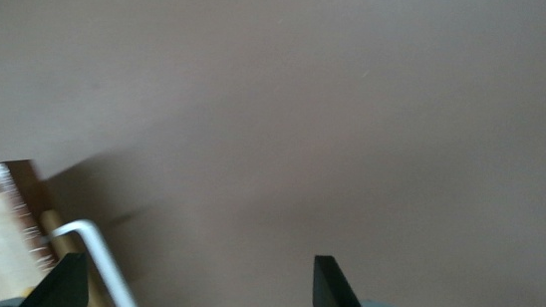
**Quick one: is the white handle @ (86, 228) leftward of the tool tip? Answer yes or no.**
Yes

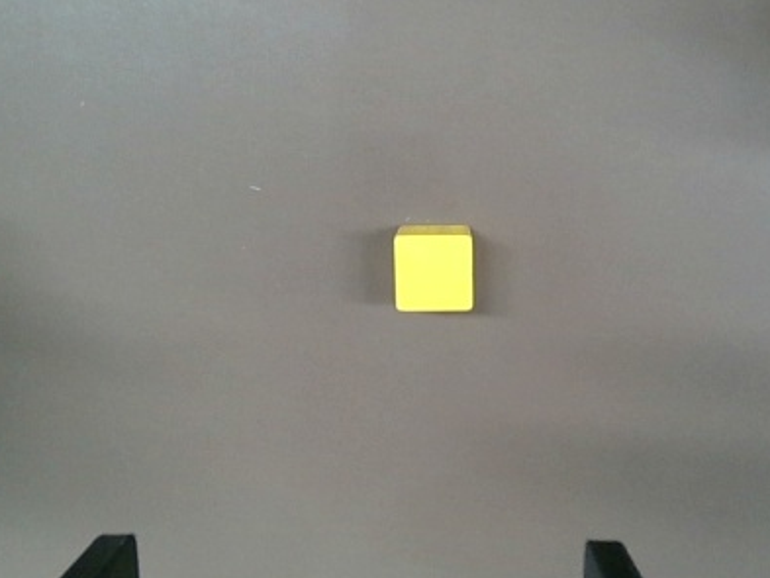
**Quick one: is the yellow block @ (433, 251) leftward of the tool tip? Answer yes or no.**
No

